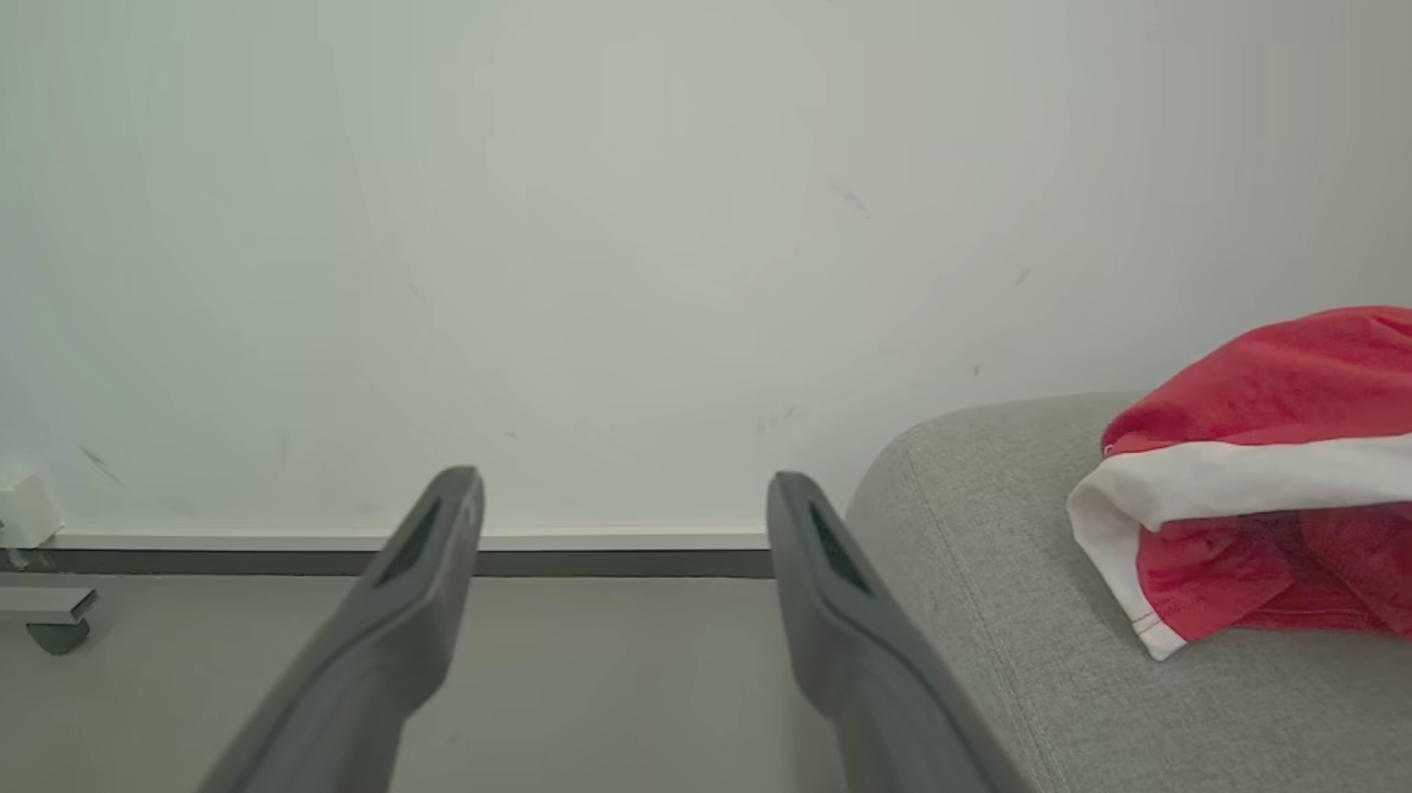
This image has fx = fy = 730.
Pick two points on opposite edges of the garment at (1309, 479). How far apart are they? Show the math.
Real size ≈ 11.6 cm
Endpoints: (1298, 320), (1321, 628)
Size in pixels = √((1321 − 1298)² + (628 − 320)²) = 309 px
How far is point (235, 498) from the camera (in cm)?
89.8
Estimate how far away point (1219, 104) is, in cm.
57.1
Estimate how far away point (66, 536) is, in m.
0.947
